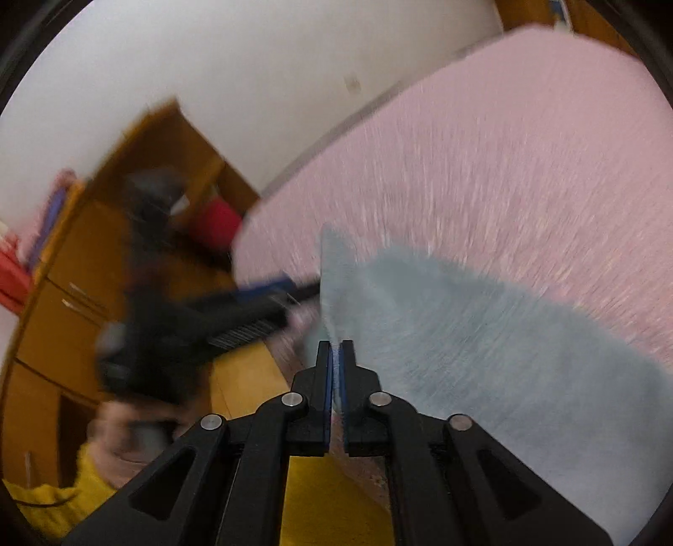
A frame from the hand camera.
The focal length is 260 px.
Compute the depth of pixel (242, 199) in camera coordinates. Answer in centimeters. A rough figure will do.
roughly 115 centimeters

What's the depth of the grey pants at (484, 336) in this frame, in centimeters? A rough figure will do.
roughly 16 centimeters

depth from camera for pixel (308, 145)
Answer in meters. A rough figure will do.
roughly 1.40 meters

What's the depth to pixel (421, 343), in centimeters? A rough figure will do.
roughly 18 centimeters

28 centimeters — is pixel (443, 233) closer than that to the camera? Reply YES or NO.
YES

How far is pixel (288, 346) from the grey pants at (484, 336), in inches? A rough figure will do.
roughly 7 inches

